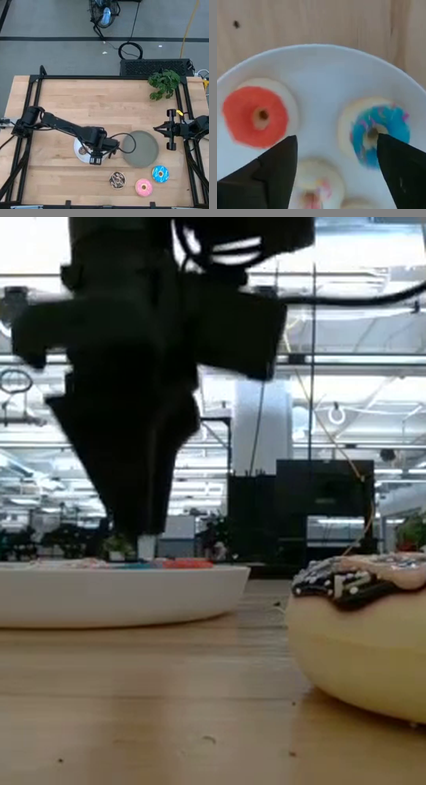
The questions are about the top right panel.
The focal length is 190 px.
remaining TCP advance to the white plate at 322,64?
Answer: 0.038 meters.
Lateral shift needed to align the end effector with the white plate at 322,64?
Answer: 0.007 meters left.
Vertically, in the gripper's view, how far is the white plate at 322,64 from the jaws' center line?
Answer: 0.038 meters up.
